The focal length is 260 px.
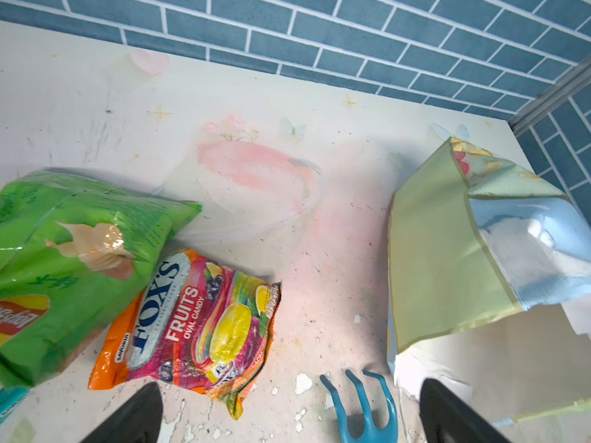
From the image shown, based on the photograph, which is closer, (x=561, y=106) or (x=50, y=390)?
(x=50, y=390)

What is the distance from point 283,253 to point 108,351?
0.197 metres

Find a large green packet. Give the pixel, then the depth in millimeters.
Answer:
(46, 244), 169 millimeters

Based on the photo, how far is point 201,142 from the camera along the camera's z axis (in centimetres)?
35.9

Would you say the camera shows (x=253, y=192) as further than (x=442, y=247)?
Yes

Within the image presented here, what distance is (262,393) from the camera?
0.253 m

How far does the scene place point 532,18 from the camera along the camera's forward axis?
1.584 feet

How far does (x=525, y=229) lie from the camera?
21.2 cm

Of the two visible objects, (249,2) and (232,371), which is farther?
(249,2)

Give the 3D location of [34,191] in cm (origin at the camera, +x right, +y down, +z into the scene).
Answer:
(-19.5, -2.1, 19.5)

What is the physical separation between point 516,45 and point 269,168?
52.8 cm

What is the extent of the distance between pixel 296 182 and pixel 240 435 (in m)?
0.287

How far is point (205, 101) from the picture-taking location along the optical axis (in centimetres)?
39.0

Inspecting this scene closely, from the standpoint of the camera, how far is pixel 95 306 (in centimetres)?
16.4

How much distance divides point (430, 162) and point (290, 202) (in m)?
0.191

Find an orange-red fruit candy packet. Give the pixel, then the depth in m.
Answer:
(201, 324), 0.220 m

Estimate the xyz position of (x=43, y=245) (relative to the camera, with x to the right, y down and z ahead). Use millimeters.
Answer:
(-165, 14, 168)

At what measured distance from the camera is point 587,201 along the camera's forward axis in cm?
58.6

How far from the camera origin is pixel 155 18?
15.45 inches
